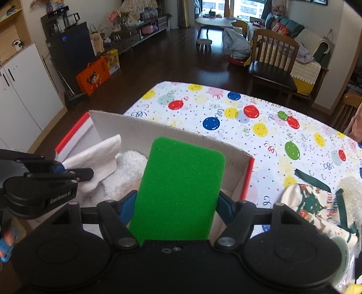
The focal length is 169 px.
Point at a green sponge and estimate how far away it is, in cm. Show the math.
Location: (181, 187)
Opposite edges: (139, 186), (215, 206)
Size in the image = sqrt((215 - 139)**2 + (206 - 186)**2) = 79 px
Real size ~ 6.4 cm
Depth = focal length * real size / size in the image = 169 * 6.4 / 79 = 13.7 cm
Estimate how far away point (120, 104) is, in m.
1.605
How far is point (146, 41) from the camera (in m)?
2.863
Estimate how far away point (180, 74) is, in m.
1.905
